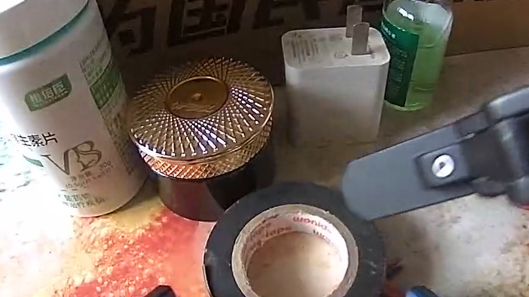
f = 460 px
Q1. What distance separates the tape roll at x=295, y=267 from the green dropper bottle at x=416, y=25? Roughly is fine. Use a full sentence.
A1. The distance separating the tape roll at x=295, y=267 and the green dropper bottle at x=416, y=25 is roughly 12 cm.

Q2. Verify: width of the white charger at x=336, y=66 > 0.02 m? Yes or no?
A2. yes

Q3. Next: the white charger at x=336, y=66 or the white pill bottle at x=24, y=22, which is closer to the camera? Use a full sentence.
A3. Comparing how far the white charger at x=336, y=66 and the white pill bottle at x=24, y=22 are from the camera, the nearer is the white pill bottle.

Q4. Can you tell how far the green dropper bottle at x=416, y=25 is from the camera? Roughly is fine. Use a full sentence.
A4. The z-distance from the camera to the green dropper bottle at x=416, y=25 is 19 cm.

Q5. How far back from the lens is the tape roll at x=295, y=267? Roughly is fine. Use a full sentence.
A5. The distance from the camera to the tape roll at x=295, y=267 is 17 cm.

